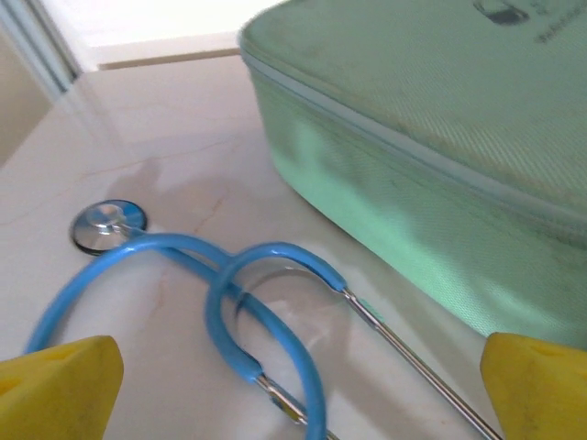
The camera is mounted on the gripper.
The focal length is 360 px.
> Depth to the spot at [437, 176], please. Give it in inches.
around 5.0 in
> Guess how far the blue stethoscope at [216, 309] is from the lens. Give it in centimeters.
around 17.8 cm
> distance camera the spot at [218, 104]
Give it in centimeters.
around 33.6 cm
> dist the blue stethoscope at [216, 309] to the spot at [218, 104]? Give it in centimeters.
around 22.2 cm
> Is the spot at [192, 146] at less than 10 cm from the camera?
no
